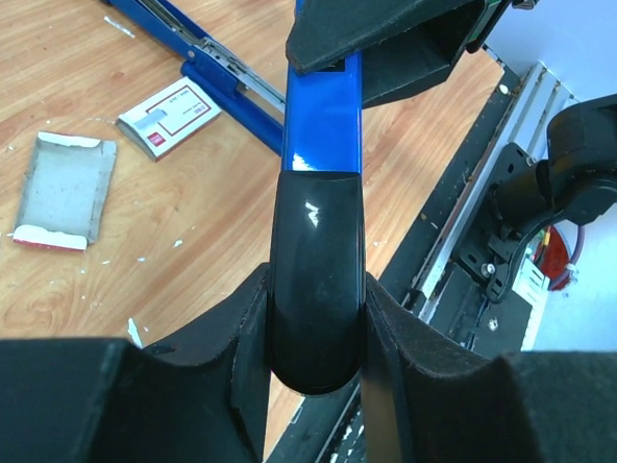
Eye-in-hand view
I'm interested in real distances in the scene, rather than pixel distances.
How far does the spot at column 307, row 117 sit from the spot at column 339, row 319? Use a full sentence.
Going straight from the spot at column 339, row 319 to the spot at column 307, row 117 covers 0.068 m.

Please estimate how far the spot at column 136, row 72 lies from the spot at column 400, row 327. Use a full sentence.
distance from the spot at column 136, row 72 to the spot at column 400, row 327 is roughly 0.313 m

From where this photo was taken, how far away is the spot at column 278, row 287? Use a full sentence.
From the viewpoint of this photo, the spot at column 278, row 287 is 0.115 m away.

